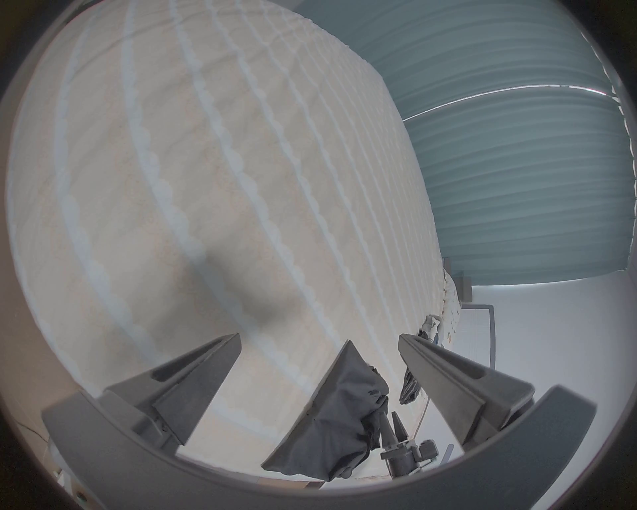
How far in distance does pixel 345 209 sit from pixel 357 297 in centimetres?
14.9

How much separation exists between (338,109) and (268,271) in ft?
1.17

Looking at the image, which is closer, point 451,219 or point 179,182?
point 179,182

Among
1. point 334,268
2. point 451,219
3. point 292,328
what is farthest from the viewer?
point 451,219

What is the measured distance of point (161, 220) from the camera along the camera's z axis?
10.5 centimetres

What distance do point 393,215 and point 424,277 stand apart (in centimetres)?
41.2

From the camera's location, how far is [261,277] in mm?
166

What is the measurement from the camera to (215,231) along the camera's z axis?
0.14 m

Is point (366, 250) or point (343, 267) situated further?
point (366, 250)

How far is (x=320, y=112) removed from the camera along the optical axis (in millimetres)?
252

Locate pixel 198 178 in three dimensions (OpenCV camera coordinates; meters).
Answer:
(-0.105, -0.068, 0.126)

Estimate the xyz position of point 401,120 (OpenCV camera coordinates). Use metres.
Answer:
(0.515, -0.821, 0.821)

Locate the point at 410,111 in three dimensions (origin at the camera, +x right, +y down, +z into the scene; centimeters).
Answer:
(70.7, -109.8, 97.6)

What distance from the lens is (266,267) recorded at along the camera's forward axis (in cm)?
17.1

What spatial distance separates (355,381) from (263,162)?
33.6 centimetres

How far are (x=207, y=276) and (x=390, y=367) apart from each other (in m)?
0.47

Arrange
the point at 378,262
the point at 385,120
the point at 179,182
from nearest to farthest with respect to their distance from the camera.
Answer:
1. the point at 179,182
2. the point at 378,262
3. the point at 385,120

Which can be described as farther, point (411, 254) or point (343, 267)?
point (411, 254)

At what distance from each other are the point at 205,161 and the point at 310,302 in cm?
19.1

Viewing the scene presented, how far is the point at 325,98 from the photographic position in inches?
10.55

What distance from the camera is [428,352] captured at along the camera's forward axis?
64 mm

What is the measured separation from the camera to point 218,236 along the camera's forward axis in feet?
0.45

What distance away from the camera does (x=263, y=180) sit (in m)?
0.17
